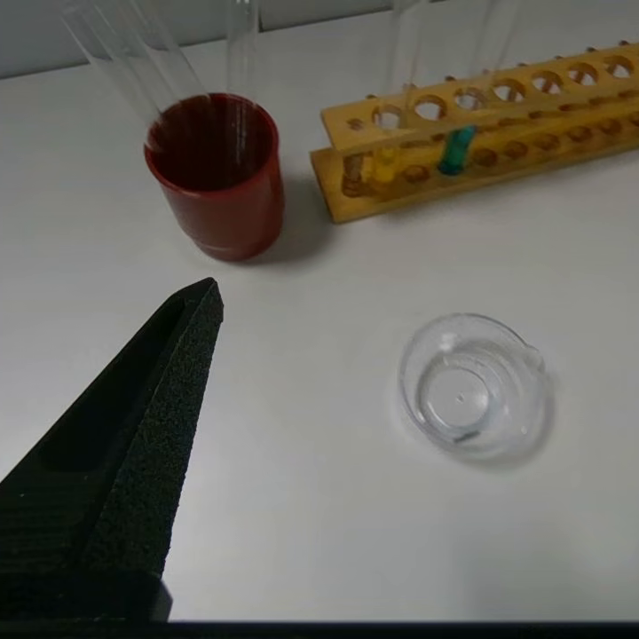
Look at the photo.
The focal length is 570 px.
Along the viewing direction, how far away is the container?
a: 186.3 cm
b: 18.0 cm
c: 85.4 cm
d: 39.2 cm
Answer:
d
For a two-finger grasp, how wide is the container?
a: 18.2 cm
b: 10.7 cm
Answer:
b
